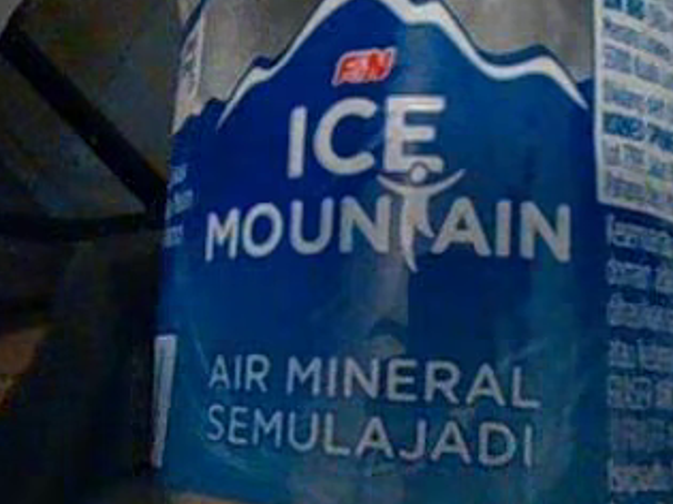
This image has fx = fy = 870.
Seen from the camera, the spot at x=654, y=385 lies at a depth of 7.0 centimeters.
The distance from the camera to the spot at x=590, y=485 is 6.5 centimeters.
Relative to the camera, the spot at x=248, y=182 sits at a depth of 7.1 centimeters.
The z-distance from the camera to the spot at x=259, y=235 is 6.9 centimeters.
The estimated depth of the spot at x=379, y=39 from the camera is 6.9 centimeters.
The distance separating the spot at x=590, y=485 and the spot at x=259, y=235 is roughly 3.2 centimeters.
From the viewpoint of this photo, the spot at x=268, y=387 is 6.7 centimeters away.
